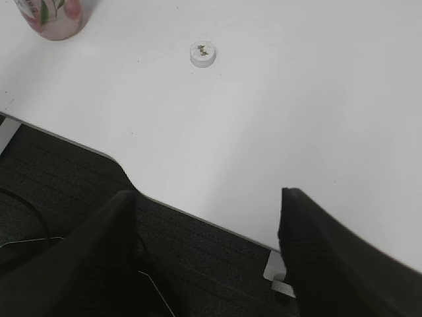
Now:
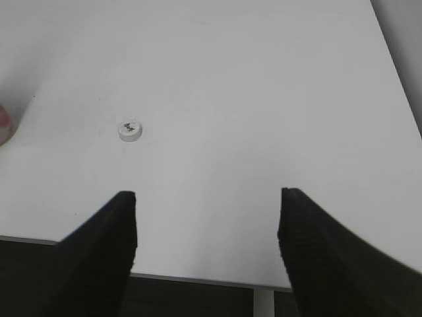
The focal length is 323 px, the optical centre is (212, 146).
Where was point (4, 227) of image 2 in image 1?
[62, 127]
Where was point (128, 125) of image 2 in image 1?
[202, 47]
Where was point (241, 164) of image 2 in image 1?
[317, 125]
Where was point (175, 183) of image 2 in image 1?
[237, 128]
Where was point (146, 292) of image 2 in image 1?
hidden
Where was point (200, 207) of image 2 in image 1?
[258, 161]
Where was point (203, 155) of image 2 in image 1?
[276, 104]
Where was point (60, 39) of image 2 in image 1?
out of view
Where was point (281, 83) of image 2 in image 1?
[396, 36]
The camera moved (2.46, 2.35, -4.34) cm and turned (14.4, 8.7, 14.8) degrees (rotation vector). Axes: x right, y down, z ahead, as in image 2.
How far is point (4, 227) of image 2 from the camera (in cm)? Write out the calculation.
In image 1: (62, 127)
Lens distortion: small
Without the rotation = (62, 127) rotated by (-14.4, -8.7, -14.8) degrees = (2, 262)
Shift in y = 262 - 227 = 35 px
Pixels from centre = 262 - 146 = 116 px
Depth = (focal length * move down - pixels from centre * move ahead) / shift = (323 * 2.35 - 116 * (-4.34)) / 35 = (759.05 - (-503.44)) / 35 = 1262.49 / 35 = 36.1 cm
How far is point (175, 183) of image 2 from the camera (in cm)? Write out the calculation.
In image 1: (237, 128)
Lens distortion: small
Without the rotation = (237, 128) rotated by (-14.4, -8.7, -14.8) degrees = (193, 210)
Shift in y = 210 - 183 = 27 px
Pixels from centre = 210 - 146 = 64 px
Depth = (focal length * move down - pixels from centre * move ahead) / shift = (323 * 2.35 - 64 * (-4.34)) / 27 = (759.05 - (-277.76)) / 27 = 1036.81 / 27 = 38.4 cm
